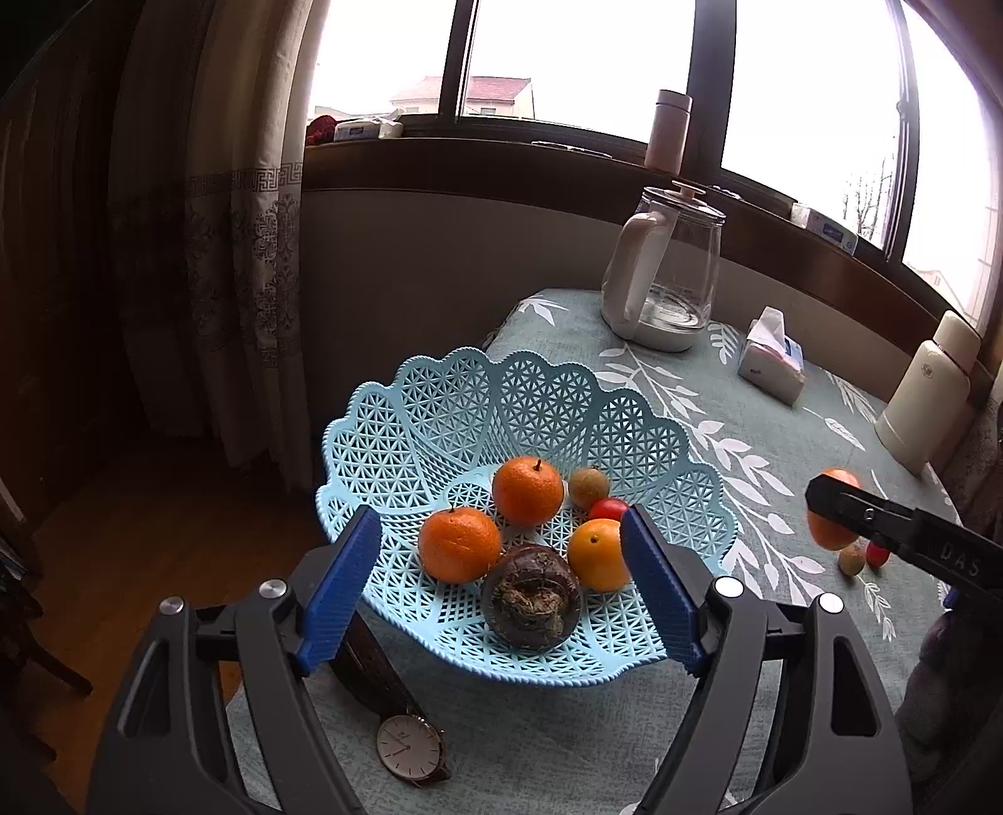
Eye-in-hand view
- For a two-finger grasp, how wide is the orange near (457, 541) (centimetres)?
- roughly 4 cm
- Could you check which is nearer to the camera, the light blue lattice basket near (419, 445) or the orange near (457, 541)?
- the orange
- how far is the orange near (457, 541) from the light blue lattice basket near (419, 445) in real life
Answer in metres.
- roughly 0.08 m
